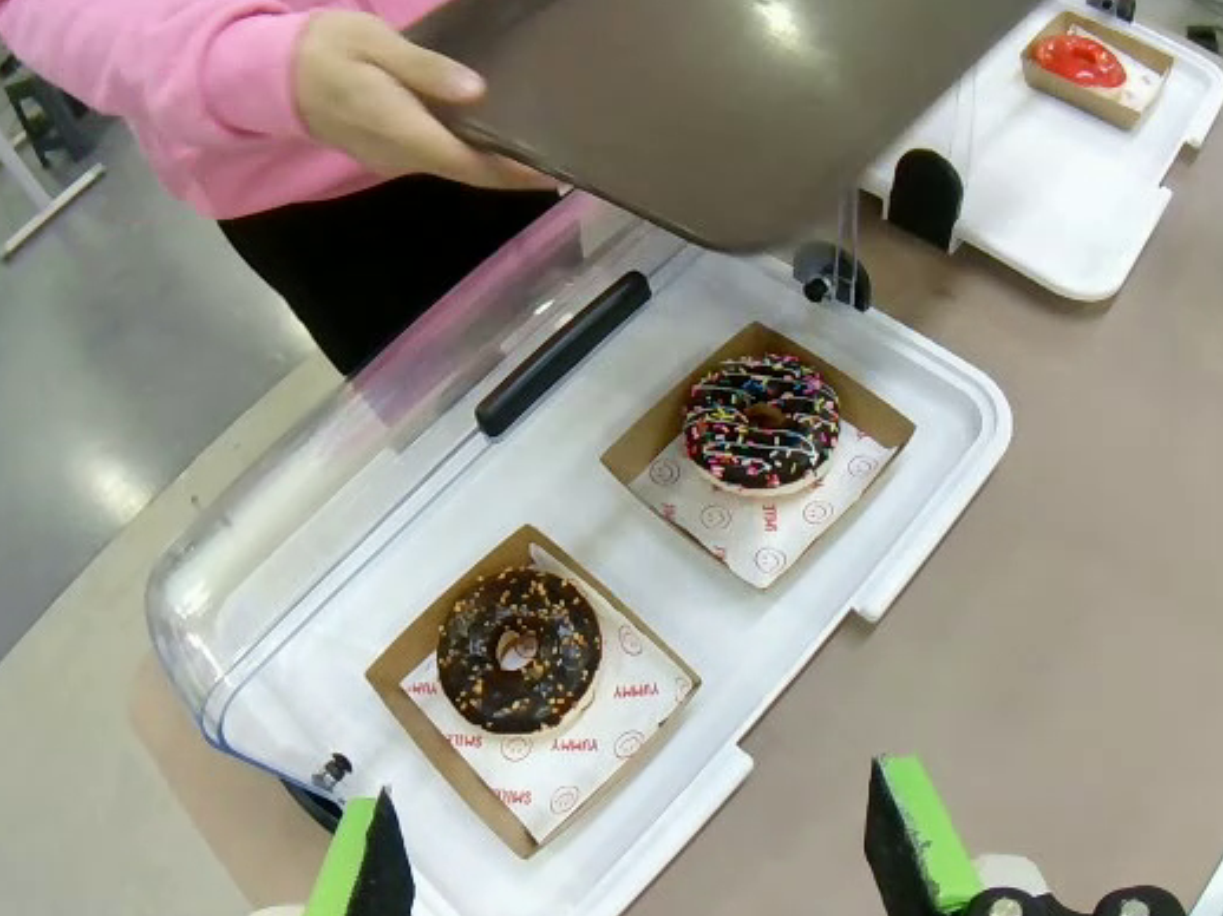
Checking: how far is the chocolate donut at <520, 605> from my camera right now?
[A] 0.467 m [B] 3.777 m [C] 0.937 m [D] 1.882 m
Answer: A
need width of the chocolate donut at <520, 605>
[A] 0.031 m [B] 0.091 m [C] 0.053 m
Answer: B
